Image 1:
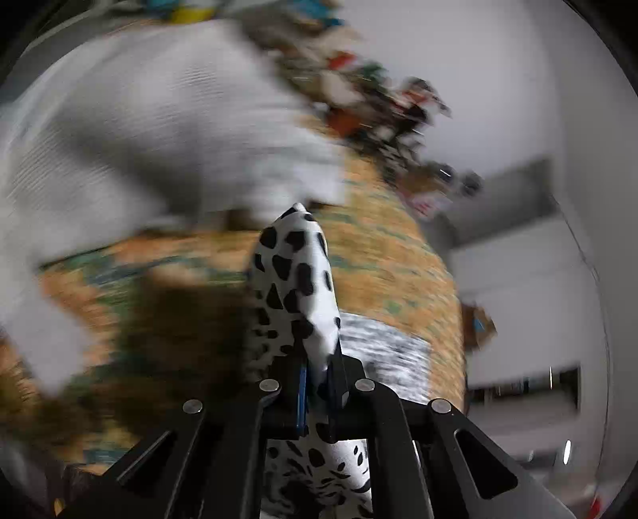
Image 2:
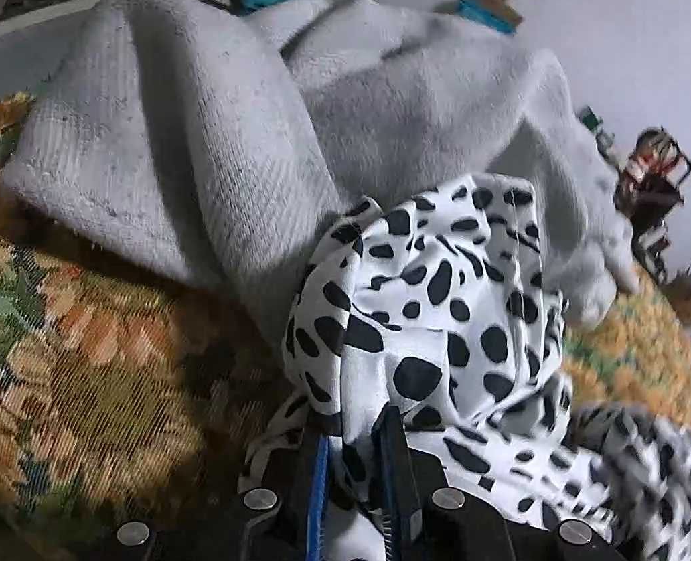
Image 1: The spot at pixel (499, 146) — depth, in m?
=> 2.07 meters
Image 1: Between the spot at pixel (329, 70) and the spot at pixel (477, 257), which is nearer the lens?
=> The spot at pixel (329, 70)
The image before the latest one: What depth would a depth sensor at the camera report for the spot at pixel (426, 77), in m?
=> 1.61 meters
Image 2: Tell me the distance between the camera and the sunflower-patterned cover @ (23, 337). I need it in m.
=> 0.13 meters
